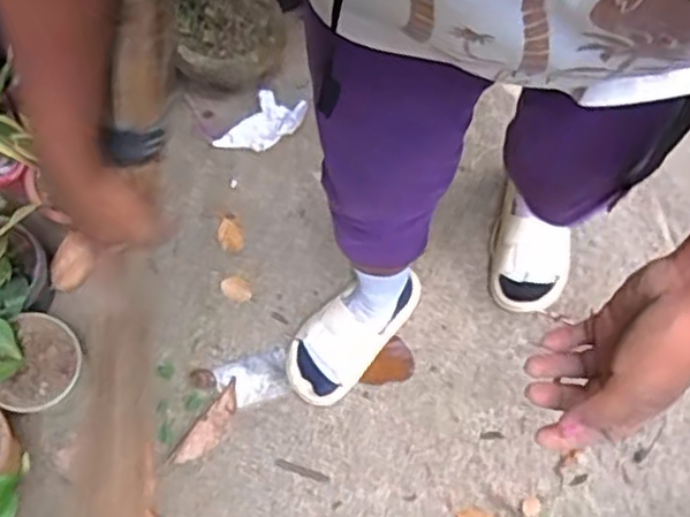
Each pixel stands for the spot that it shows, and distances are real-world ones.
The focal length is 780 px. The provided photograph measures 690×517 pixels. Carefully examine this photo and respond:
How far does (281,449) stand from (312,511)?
0.09 m

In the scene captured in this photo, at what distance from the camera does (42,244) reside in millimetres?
1060

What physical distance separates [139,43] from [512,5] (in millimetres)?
246

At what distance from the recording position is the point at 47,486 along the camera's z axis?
3.337ft

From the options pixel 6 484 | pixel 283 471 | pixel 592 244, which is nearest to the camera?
pixel 6 484

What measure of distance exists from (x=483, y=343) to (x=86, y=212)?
0.74m

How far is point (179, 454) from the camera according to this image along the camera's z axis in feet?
3.36

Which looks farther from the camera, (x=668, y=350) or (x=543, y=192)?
(x=543, y=192)

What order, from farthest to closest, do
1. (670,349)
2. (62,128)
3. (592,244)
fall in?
1. (592,244)
2. (62,128)
3. (670,349)

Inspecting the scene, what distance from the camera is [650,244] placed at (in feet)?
3.91

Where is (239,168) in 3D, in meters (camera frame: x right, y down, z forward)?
(-0.162, -0.135, 1.182)

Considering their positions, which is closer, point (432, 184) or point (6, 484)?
point (432, 184)

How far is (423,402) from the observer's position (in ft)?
3.56

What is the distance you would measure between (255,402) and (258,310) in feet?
0.44

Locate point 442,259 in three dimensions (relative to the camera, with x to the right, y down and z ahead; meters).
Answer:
(0.144, 0.003, 1.151)

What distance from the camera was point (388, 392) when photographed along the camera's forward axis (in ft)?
3.56

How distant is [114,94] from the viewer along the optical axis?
493 millimetres

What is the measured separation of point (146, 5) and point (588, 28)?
261mm

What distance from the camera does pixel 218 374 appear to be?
107.5 cm

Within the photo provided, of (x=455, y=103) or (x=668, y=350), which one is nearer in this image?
(x=668, y=350)

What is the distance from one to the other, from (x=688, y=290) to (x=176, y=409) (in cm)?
79.2

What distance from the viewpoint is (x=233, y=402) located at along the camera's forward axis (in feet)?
3.48

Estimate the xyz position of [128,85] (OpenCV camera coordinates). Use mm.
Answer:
(-137, -109, 494)
